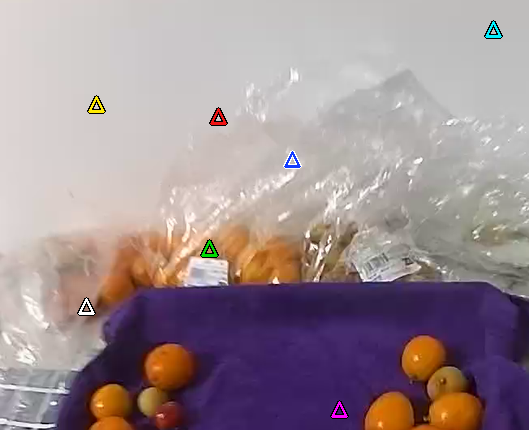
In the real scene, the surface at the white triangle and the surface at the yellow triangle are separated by 23.5 cm, point to point.
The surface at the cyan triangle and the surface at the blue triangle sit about 23.0 cm from each other.
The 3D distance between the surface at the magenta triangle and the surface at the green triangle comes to 23.6 cm.
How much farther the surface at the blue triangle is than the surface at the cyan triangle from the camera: 8.1 cm.
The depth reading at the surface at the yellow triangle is 56.7 cm.
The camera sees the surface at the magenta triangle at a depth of 32.8 cm.
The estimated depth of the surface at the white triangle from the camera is 48.9 cm.
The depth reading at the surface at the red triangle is 53.5 cm.
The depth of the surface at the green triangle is 51.2 cm.
